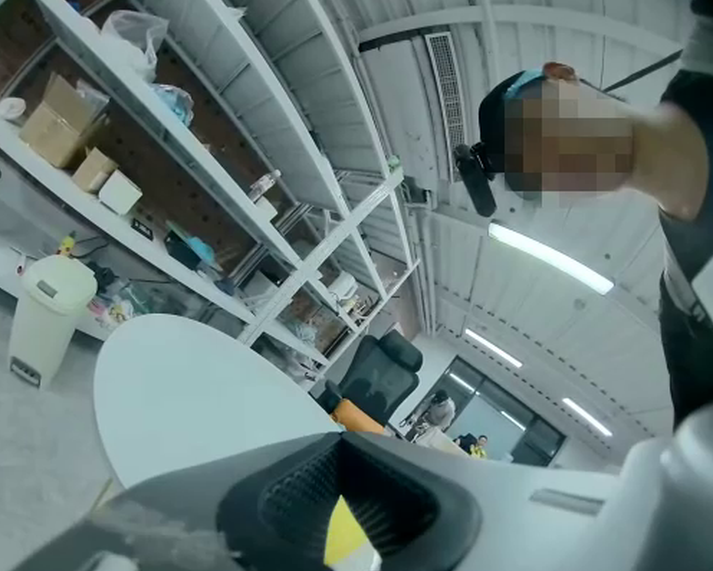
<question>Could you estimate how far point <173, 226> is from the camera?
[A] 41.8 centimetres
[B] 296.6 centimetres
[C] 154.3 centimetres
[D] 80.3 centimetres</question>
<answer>D</answer>
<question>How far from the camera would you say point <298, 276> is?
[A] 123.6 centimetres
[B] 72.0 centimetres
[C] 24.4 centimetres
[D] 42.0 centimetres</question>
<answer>A</answer>
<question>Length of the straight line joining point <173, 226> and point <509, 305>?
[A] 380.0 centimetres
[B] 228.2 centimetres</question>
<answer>A</answer>
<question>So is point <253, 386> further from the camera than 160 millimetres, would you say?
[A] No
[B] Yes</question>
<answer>B</answer>
